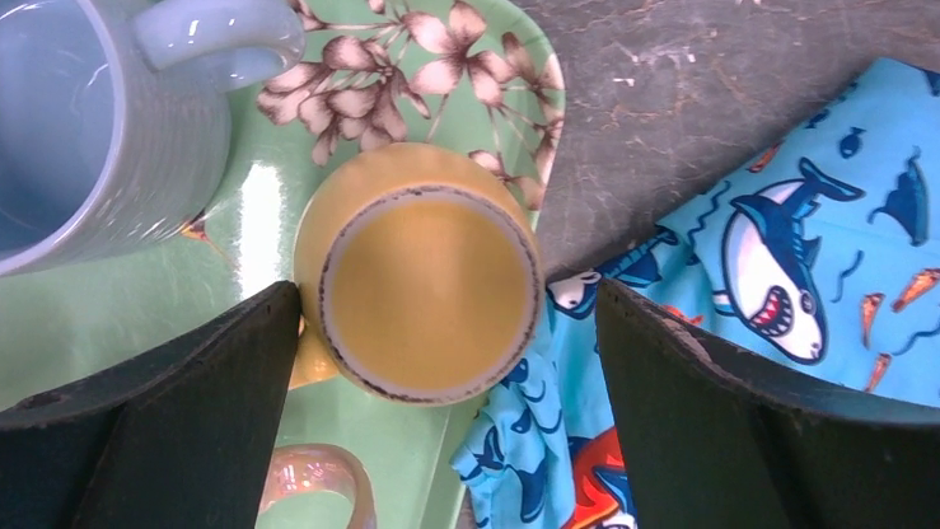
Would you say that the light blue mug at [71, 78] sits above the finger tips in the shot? Yes.
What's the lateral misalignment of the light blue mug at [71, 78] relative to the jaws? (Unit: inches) Best guess: 5.5 in left.
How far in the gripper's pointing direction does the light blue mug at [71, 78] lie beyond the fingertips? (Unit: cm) Still 9.3 cm.
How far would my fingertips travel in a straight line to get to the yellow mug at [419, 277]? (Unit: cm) That's about 2.4 cm.
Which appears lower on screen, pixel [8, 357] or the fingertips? In the picture, pixel [8, 357] appears lower than the fingertips.
